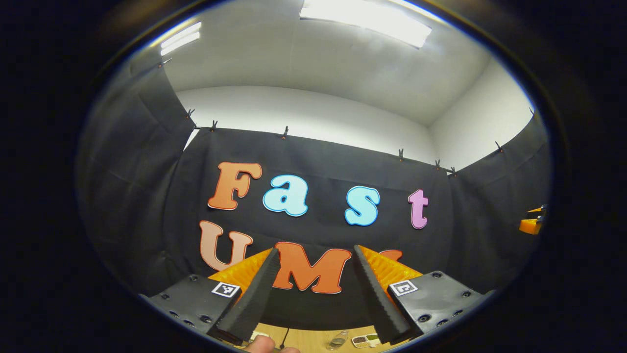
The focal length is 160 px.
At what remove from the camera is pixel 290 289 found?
1.355 ft

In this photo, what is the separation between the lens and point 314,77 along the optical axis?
1.15m

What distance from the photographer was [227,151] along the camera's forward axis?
0.63m

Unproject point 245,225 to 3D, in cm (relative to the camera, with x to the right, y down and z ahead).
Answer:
(-25.2, 20.2, 51.5)

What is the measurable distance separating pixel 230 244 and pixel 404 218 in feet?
2.24

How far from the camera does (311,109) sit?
121.1cm

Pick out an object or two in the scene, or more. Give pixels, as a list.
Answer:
- clear bottle [338,340]
- small tray [365,340]

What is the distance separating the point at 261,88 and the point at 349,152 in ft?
4.21

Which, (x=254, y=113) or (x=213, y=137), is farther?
(x=254, y=113)

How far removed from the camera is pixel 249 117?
1.09 m

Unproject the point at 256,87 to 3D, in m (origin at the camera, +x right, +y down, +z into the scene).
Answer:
(-0.583, -1.070, 1.268)

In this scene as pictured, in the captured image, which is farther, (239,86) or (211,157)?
(239,86)

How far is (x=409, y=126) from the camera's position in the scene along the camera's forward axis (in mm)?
1350

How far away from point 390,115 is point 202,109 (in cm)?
189.0

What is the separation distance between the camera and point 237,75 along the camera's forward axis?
43.98 inches

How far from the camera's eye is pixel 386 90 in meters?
1.14

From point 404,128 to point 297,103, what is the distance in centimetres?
109.7
